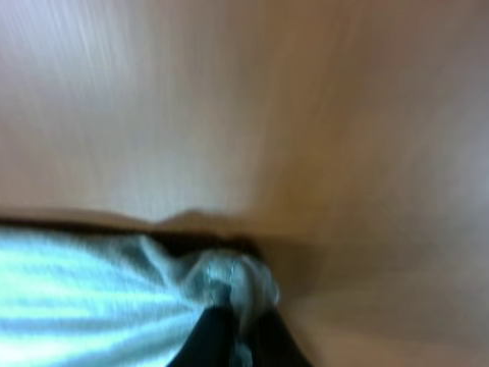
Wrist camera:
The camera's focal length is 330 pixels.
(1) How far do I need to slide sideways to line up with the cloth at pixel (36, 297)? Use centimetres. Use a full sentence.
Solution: The off-center distance of the cloth at pixel (36, 297) from the gripper centerline is 7 cm to the left.
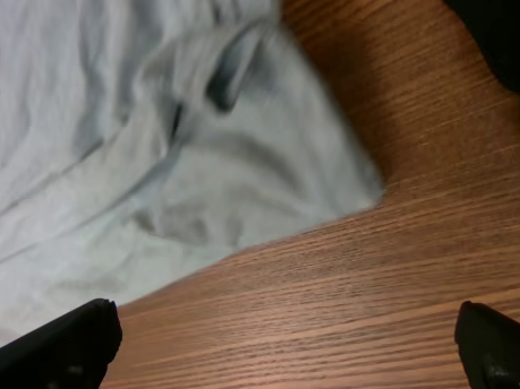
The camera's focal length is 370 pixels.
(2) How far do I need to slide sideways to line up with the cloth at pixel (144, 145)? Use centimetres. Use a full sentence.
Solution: The off-center distance of the cloth at pixel (144, 145) from the gripper centerline is 7 cm to the left.
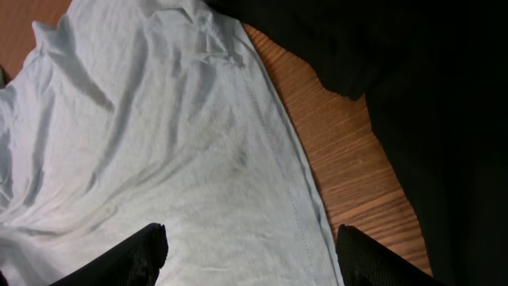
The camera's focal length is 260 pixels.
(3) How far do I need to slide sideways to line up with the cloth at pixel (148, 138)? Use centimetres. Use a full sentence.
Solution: The off-center distance of the cloth at pixel (148, 138) from the gripper centerline is 11 cm to the left.
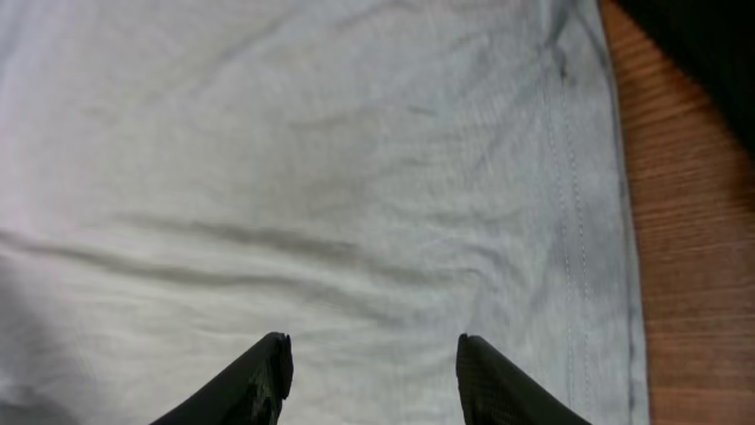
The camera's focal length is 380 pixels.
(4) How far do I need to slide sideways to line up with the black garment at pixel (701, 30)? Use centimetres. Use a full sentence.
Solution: The off-center distance of the black garment at pixel (701, 30) from the gripper centerline is 10 cm to the right.
